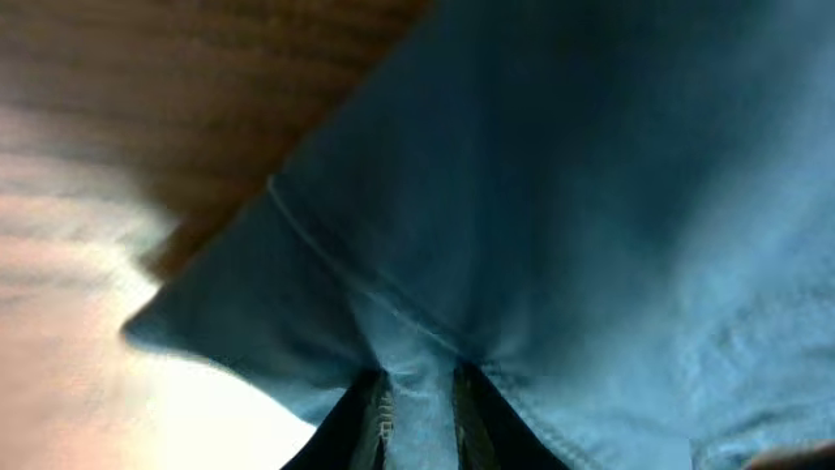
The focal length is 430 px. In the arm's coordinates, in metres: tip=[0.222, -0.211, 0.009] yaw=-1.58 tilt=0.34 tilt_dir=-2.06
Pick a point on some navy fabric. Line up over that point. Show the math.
Navy fabric: pixel (587, 196)
Spot straight below the gripper: (404, 349)
Offset right in the picture ~ 0.045 m
Offset up in the picture ~ 0.034 m
Picture right, in the arm's axes = (cos(yaw), sin(yaw)) = (cos(-1.58), sin(-1.58)) = (-0.009, -1.000)
Picture up, in the arm's axes = (-sin(yaw), cos(yaw)) = (1.000, -0.009)
Move = offset right * picture right + offset up * picture up = 0.045 * (-0.009, -1.000) + 0.034 * (1.000, -0.009) = (0.034, -0.045) m
Target = tip + move = (0.222, -0.211) + (0.034, -0.045) = (0.256, -0.256) m
Distance to move = sqrt(0.034**2 + (-0.045)**2) = 0.056 m
Lined up to begin with (within 0.02 m)? 0.056 >= 0.02, so no
